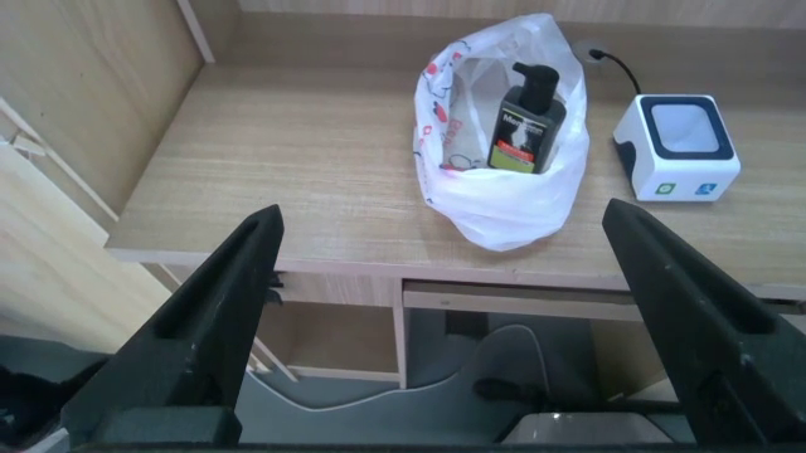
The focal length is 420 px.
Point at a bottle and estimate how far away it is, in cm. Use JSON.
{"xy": [533, 112], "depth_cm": 41.7}
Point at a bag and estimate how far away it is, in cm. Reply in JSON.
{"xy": [508, 206], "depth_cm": 39.7}
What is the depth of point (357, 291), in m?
0.527
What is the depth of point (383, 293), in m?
0.532
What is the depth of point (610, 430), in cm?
98.1
